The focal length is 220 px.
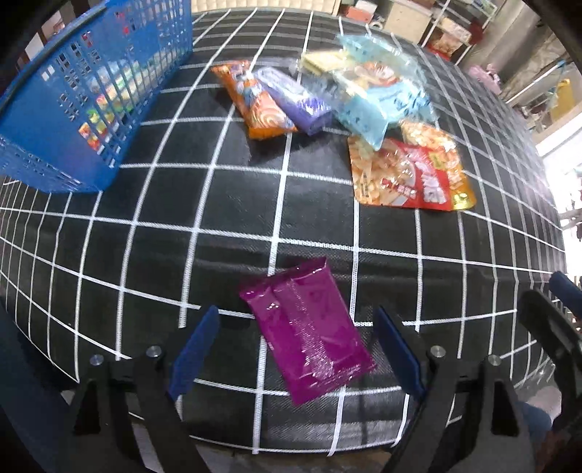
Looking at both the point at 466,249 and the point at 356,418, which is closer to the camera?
the point at 356,418

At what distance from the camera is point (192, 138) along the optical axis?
17.8 cm

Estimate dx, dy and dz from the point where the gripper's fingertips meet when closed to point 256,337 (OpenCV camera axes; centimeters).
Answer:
(-2.7, 3.2, 1.8)

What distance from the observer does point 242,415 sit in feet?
0.43

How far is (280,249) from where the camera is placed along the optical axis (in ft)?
0.54

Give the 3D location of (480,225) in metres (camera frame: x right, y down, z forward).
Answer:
(0.216, -0.023, 0.193)

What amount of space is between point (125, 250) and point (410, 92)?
323 mm

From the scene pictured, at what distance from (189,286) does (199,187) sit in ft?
0.26

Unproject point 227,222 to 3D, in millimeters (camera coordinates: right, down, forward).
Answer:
(-52, -17, 165)

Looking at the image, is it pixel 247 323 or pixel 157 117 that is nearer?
pixel 247 323

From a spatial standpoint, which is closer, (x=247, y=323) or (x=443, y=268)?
(x=247, y=323)

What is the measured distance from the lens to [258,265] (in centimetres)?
15.9

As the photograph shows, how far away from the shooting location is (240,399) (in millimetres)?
135

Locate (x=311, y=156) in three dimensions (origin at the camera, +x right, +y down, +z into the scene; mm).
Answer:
(15, -77, 185)

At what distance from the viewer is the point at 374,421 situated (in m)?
0.14

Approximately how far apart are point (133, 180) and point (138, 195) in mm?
19

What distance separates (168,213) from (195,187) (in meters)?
0.03

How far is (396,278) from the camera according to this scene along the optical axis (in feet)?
0.55

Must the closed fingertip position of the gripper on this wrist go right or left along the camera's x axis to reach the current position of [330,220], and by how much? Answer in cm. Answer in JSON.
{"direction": "right", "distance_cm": 2.8}

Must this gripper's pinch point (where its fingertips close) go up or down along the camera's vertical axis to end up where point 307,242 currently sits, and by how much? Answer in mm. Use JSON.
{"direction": "up", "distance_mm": 36}

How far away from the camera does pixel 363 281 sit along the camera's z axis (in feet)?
0.54

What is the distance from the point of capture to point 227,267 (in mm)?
157

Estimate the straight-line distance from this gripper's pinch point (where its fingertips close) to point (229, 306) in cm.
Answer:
5.1

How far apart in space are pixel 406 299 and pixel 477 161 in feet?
0.75

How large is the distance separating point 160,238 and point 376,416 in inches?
9.14
